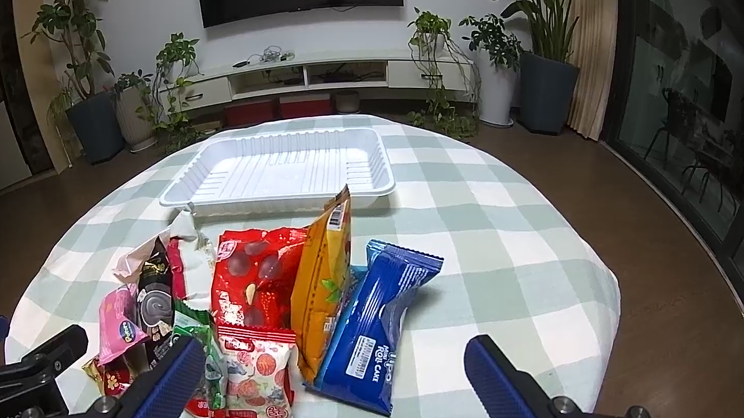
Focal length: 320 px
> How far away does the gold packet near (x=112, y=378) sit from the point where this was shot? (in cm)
16.9 cm
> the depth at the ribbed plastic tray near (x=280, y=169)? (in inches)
16.3 in
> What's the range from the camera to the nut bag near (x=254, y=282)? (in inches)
7.3 in
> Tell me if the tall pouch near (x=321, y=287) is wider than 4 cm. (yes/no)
no
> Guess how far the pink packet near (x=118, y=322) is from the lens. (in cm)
18.5 cm
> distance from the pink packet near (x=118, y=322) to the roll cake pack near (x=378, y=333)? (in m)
0.181 m
